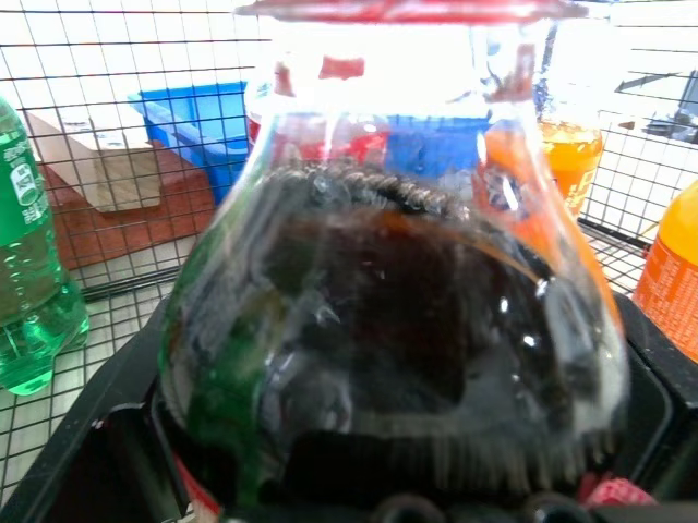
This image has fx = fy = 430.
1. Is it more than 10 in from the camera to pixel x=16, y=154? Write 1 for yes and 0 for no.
0
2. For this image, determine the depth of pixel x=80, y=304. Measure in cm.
22 cm
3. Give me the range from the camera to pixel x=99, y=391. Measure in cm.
6 cm
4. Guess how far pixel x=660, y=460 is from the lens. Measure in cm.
6 cm
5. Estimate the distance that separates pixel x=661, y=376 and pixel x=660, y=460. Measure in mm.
12 mm
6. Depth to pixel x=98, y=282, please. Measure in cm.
27 cm
